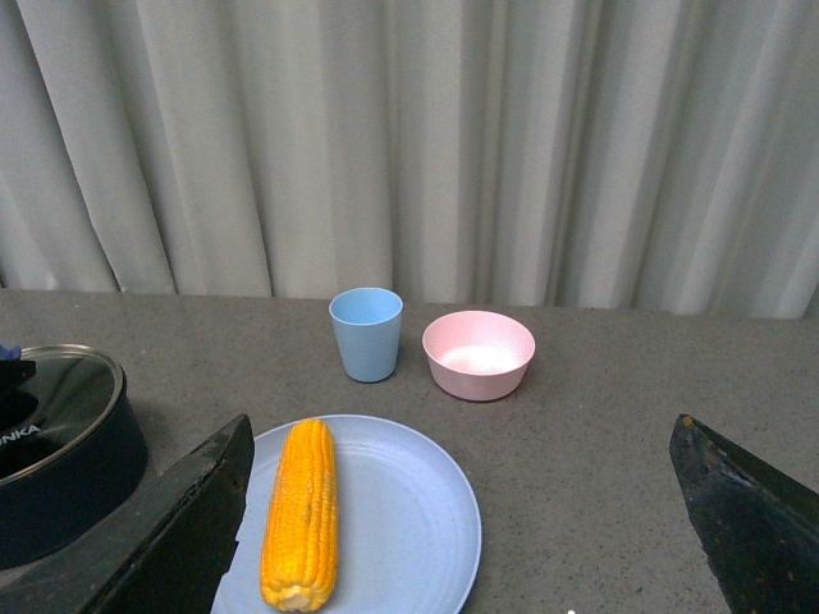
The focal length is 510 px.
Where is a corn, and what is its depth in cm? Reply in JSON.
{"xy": [300, 550], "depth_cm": 33.3}
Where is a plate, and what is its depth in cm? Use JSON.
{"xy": [407, 505], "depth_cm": 41.4}
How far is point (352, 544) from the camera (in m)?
0.385
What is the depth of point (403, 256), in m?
0.718
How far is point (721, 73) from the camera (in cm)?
57.2
